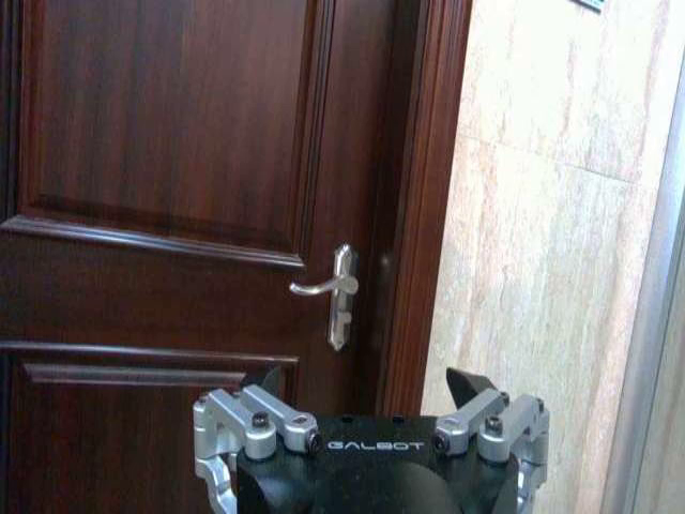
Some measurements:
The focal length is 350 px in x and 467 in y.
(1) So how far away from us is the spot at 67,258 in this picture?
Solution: It's roughly 51.1 cm from the lens.
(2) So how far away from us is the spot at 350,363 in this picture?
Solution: It's roughly 63.1 cm from the lens.
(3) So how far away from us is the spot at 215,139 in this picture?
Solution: It's roughly 55.2 cm from the lens.
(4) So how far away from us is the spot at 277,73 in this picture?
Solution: It's roughly 56.4 cm from the lens.
